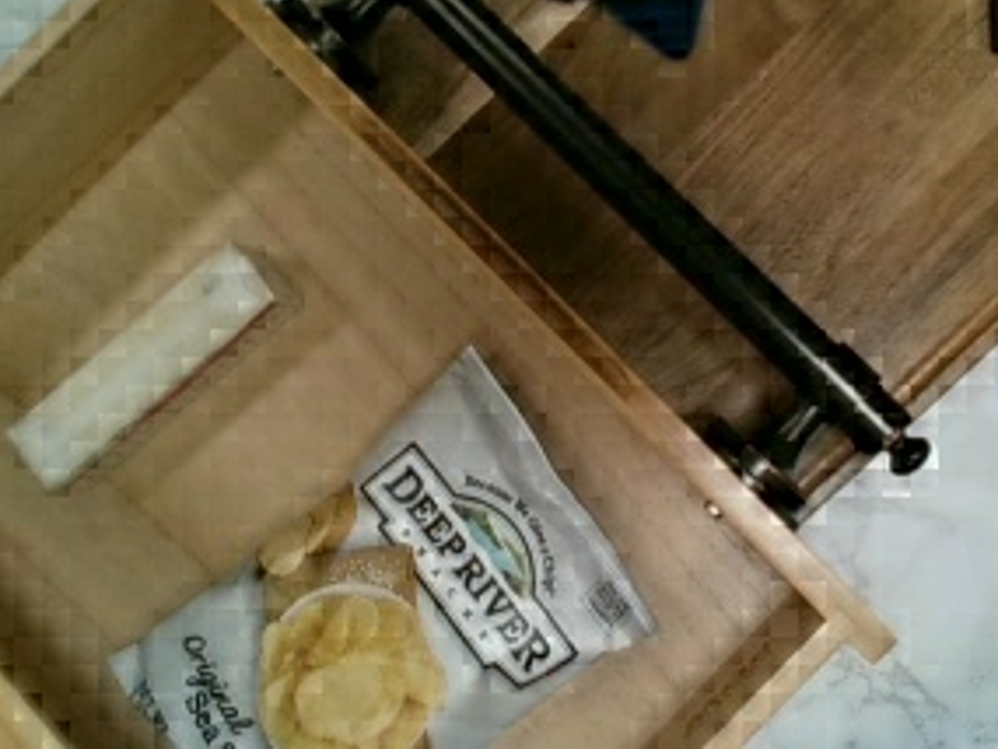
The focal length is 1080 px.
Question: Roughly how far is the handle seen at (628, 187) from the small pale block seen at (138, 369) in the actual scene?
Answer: 20.3 cm

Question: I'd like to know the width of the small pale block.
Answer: 2.9 cm

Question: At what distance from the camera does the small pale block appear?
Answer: 41.8 cm

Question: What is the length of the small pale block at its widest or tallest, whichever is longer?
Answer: 11.5 cm

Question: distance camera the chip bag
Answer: 40.1 cm

